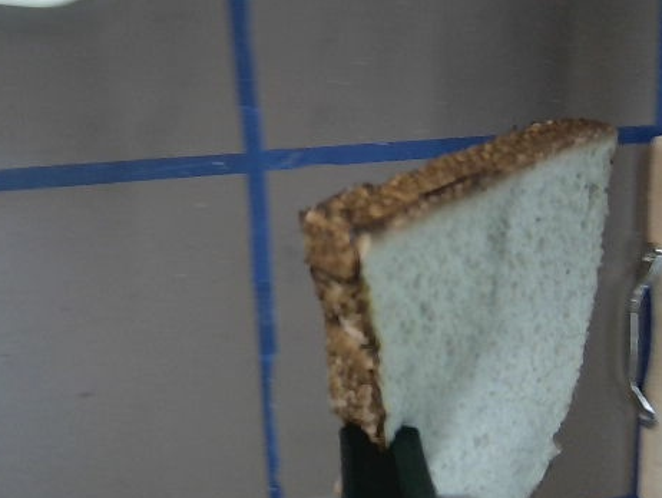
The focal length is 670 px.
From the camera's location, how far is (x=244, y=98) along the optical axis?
0.318 metres

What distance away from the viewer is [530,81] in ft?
1.158

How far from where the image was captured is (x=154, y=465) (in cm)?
35.2

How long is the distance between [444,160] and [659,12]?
27.3cm

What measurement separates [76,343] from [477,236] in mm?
237

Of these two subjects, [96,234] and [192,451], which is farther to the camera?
[192,451]

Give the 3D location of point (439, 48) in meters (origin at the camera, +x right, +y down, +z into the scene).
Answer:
(0.055, -0.102, 0.336)

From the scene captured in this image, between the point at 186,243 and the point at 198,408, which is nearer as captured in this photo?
the point at 186,243

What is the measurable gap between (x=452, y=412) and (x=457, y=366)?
1.3 cm

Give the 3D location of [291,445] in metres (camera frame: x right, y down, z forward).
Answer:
(-0.022, 0.108, 0.369)

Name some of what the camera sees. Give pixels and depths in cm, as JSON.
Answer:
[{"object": "bread", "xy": [469, 315], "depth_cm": 16.5}]

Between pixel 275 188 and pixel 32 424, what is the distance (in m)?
0.167

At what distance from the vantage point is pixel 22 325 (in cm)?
31.8

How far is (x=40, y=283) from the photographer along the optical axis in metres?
0.315

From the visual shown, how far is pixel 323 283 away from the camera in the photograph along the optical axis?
0.472 ft

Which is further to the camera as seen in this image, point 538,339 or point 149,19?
point 149,19

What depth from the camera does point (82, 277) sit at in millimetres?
319

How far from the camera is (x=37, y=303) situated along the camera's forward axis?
12.48 inches
